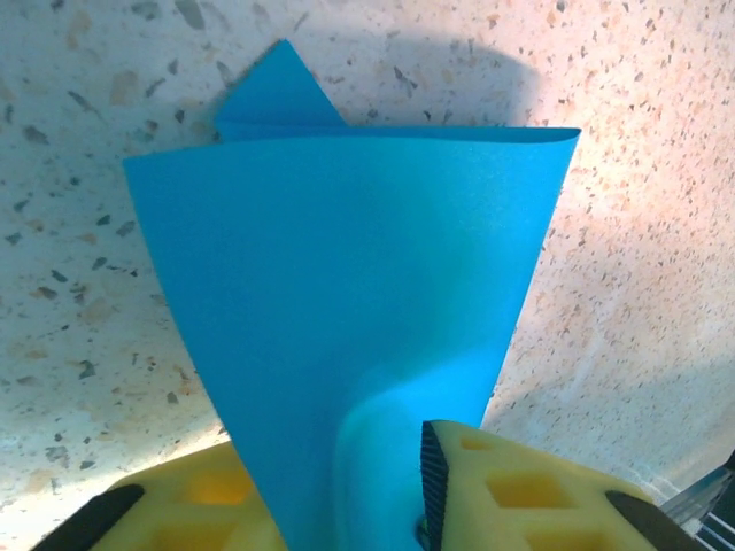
how much to move the arm left or right and up or down so it lines up with the paper plane at (345,264)
A rough figure will do. Reply in plain English. Answer: To point right at the paper plane at (345,264), I need to shift 1 cm left and 4 cm up.
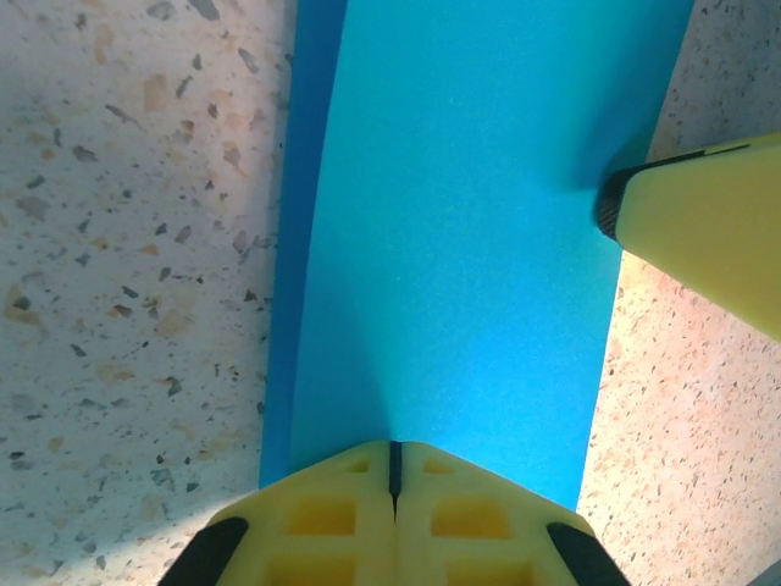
how much to move the arm left or right and up or down so it lines up with the paper at (464,220)
A rough figure will do. Reply in plain English. Answer: To point right at the paper at (464,220), I need to shift 1 cm right and 4 cm up.
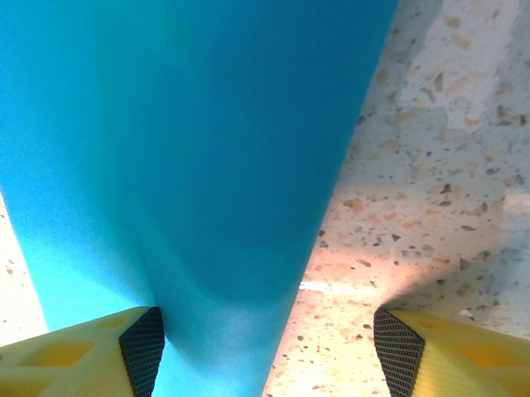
how much to move the arm left or right and up or down so it lines up with the sheet at (182,149)
A rough figure will do. Reply in plain English. Answer: To point right at the sheet at (182,149), I need to shift 2 cm left and 5 cm up.
